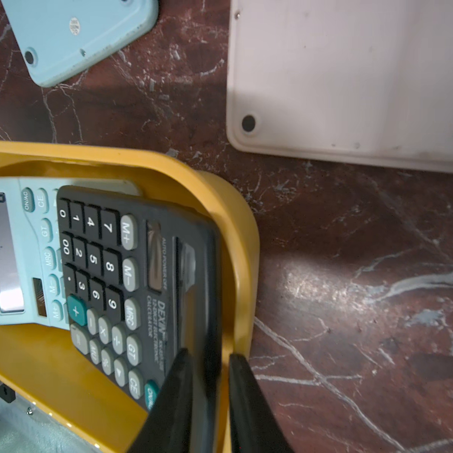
Q1. Is the right half of the image free of the topmost light blue calculator located at x=10, y=205?
a: no b: yes
A1. b

Q2. If the photo were rotated 180 degrees, which side of the topmost light blue calculator located at x=10, y=205 would the black calculator located at x=140, y=247 be on, right or left?
a: left b: right
A2. a

Q3. Once the photo is flipped top to bottom, which side of the frame holds the black calculator located at x=140, y=247, right or left?
a: left b: right
A3. a

